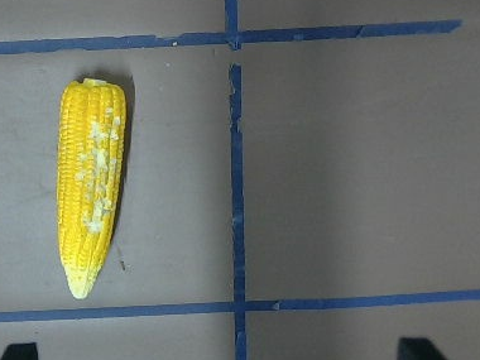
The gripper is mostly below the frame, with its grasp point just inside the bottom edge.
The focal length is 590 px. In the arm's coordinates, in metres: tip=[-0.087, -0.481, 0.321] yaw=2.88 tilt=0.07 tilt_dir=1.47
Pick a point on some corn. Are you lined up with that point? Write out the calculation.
Corn: pixel (92, 105)
Where the gripper would land: (179, 138)
Error right in the picture ≈ -0.067 m
Error up in the picture ≈ 0.036 m
Picture right, in the arm's axes = (cos(yaw), sin(yaw)) = (cos(2.88), sin(2.88)) = (-0.966, 0.259)
Picture up, in the arm's axes = (-sin(yaw), cos(yaw)) = (-0.259, -0.966)
Move = error right × picture right + error up × picture up = -0.067 × (-0.966, 0.259) + 0.036 × (-0.259, -0.966) = (0.055, -0.052) m
Target = tip + move = (-0.087, -0.481) + (0.055, -0.052) = (-0.032, -0.533) m
Length of the move = √(0.055² + (-0.052)²) = 0.076 m
Lined up (within 0.02 m)? 0.076 ≥ 0.02, so no
